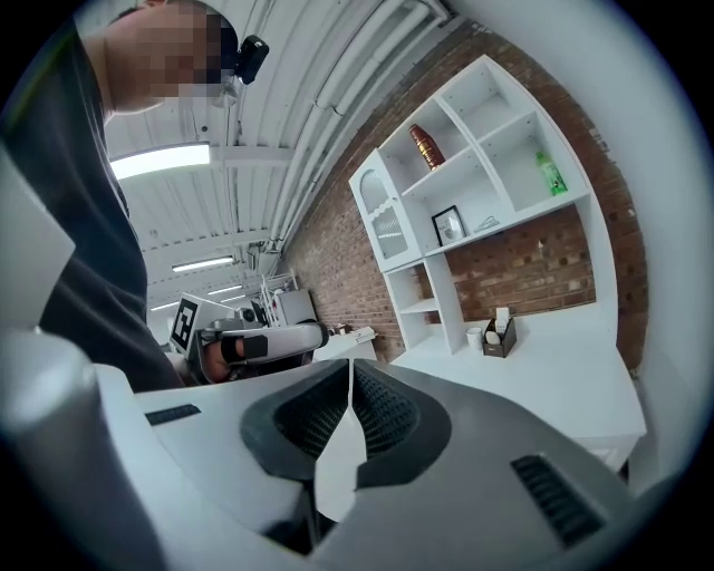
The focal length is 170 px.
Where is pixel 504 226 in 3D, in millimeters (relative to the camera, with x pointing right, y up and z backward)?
(543, 192, -470)

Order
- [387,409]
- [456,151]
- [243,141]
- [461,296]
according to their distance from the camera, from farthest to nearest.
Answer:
[243,141] > [461,296] > [456,151] > [387,409]

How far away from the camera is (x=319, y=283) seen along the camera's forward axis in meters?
2.535

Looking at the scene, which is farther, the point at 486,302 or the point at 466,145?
the point at 486,302

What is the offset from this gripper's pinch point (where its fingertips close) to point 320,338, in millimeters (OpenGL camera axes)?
(-25, -4, -50)

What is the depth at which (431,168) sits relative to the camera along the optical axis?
0.638 metres

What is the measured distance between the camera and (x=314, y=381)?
0.270ft

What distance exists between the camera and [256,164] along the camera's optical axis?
1375 millimetres

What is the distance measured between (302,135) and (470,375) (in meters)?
1.907

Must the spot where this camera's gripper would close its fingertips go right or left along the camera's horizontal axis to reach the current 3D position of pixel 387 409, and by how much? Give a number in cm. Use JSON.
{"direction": "right", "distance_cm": 2.5}

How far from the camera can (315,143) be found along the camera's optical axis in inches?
56.73

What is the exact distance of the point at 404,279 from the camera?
1.059m

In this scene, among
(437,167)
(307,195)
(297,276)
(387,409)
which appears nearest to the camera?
(387,409)

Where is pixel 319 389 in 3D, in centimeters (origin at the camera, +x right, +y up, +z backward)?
(-1.9, -6.1, -8.3)

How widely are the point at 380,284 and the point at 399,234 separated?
71.5 cm

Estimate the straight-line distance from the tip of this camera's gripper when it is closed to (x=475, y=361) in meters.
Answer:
0.793

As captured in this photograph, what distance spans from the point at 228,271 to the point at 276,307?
2.398m

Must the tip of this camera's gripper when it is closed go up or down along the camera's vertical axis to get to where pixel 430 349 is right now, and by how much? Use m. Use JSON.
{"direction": "down", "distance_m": 0.346}

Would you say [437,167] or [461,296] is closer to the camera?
[437,167]

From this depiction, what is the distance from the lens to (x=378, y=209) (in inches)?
35.30

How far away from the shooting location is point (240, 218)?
247.2cm

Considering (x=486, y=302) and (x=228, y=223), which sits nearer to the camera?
(x=486, y=302)

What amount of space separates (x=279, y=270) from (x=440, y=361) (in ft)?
15.263

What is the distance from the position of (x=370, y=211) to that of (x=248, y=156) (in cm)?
144.8

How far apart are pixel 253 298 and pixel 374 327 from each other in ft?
13.751

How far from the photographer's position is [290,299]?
8.695ft

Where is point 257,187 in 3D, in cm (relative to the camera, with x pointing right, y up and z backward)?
(-133.4, 127.5, -195.6)
